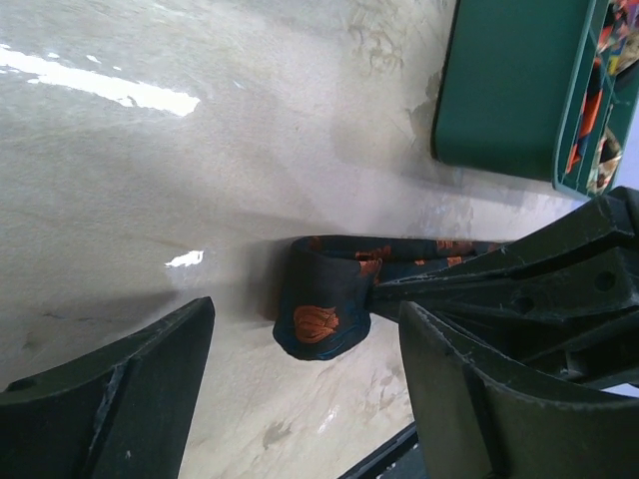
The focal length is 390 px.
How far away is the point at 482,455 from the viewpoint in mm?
71

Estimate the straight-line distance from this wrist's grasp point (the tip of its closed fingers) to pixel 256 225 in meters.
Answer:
0.050

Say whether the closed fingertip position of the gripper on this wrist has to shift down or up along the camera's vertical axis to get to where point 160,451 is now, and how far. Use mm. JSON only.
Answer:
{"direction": "down", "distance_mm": 30}

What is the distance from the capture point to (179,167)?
14.5 cm

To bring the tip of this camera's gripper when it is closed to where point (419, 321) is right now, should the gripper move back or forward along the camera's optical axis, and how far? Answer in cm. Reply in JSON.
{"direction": "back", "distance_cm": 3.2}

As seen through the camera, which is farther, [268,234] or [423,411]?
[268,234]

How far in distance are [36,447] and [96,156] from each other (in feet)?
0.306

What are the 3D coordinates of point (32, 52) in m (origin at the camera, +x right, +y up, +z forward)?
(-0.081, 0.053, 0.106)

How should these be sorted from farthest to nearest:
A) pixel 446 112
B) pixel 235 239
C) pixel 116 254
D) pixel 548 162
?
pixel 446 112, pixel 548 162, pixel 235 239, pixel 116 254

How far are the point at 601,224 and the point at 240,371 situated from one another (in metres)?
0.174

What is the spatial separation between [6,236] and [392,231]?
0.209 meters

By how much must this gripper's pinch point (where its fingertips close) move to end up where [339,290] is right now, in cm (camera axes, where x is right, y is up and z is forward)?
(1.5, 0.3, 2.9)

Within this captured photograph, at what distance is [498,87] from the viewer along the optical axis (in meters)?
0.238

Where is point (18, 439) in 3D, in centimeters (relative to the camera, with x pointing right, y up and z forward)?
(-4.3, -2.7, 5.4)

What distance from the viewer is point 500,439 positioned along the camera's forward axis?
0.064 m

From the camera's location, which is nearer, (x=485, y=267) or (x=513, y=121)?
(x=485, y=267)

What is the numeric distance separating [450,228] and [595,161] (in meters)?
0.196

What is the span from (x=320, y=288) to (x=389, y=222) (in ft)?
0.349

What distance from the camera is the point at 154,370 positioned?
96 millimetres

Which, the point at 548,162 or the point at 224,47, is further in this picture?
the point at 548,162

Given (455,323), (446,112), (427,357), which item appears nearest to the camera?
(427,357)

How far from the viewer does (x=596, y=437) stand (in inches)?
1.83

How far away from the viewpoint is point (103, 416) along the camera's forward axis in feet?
0.242

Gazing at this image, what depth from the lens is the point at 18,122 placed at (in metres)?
0.107

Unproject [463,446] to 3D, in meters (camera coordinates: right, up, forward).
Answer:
(0.029, -0.042, 0.080)

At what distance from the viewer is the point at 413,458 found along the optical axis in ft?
1.279

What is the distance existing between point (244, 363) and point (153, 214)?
9.0cm
